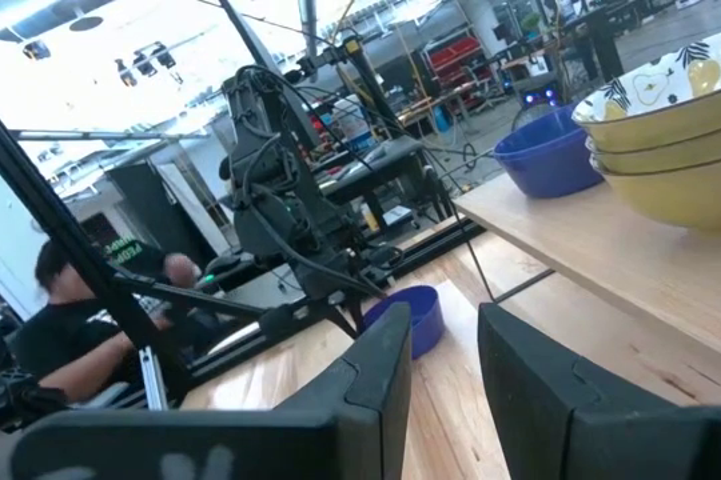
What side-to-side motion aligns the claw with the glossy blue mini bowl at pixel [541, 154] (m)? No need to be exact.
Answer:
Right 0.10 metres.
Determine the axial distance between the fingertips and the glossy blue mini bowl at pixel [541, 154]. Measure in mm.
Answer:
Around 259 millimetres.
